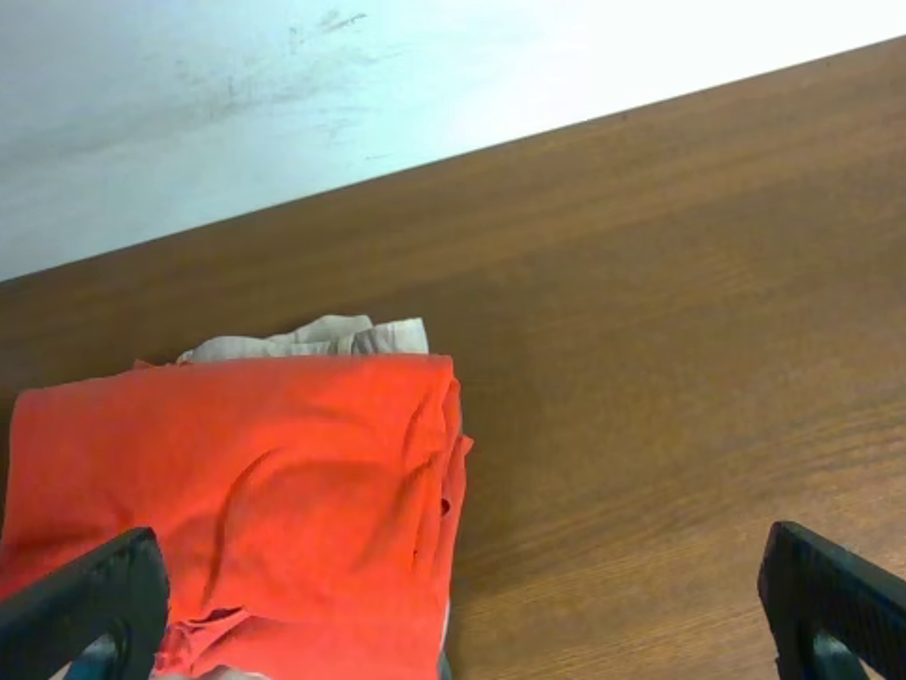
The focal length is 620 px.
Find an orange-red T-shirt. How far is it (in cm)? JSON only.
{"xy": [240, 493], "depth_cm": 32.5}
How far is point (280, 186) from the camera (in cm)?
62.5
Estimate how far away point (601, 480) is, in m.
0.458
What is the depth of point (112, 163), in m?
0.558
